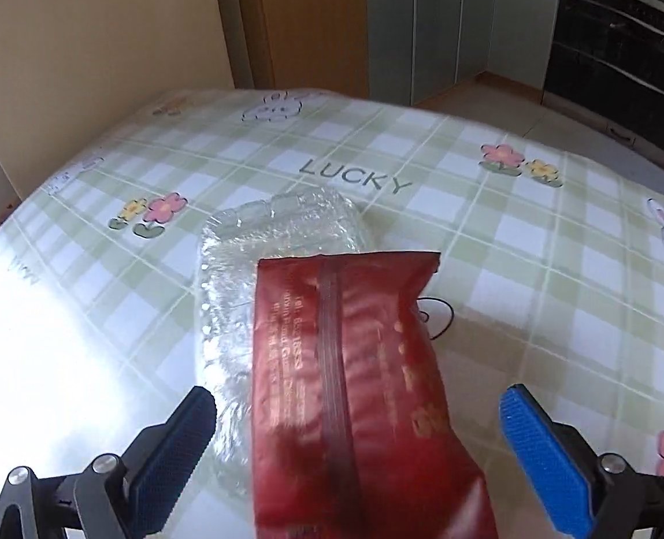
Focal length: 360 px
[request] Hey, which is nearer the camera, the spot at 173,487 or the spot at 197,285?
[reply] spot at 173,487
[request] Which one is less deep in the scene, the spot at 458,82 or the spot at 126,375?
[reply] spot at 126,375
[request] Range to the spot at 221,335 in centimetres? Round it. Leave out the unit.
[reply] 18
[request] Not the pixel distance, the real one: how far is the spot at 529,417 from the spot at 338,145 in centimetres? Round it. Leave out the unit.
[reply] 29
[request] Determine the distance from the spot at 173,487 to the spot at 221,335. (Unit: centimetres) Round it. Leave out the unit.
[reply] 11
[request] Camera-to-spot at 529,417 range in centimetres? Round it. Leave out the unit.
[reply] 8
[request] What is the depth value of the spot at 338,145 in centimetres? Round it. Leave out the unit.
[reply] 32
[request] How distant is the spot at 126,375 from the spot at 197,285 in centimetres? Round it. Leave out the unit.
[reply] 8
